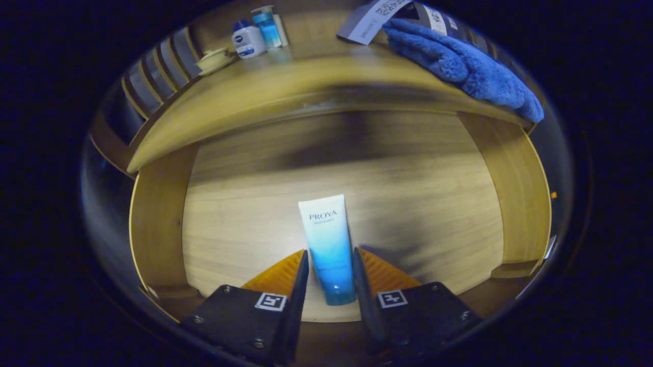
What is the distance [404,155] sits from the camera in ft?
0.632

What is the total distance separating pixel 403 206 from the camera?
0.172 meters

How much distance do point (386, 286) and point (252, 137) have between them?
269 millimetres

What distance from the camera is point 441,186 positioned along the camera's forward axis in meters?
0.173

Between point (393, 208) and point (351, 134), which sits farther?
point (351, 134)

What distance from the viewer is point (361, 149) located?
0.663 ft

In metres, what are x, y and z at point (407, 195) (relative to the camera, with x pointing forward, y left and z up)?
(0.175, -0.087, -0.007)

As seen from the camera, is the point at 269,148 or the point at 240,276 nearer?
the point at 240,276

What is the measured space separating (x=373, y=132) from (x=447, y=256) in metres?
0.205

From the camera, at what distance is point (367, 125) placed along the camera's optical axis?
21.6cm

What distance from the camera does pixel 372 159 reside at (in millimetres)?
195

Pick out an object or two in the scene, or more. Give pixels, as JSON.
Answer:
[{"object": "table", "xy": [286, 84]}]

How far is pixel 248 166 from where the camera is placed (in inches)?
8.33

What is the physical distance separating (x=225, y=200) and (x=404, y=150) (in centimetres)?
25.0

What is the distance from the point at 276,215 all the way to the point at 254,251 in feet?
0.189

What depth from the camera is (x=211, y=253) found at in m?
0.172

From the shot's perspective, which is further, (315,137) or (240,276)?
(315,137)

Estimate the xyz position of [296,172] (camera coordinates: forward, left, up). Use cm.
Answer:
(20.0, 4.1, 2.5)
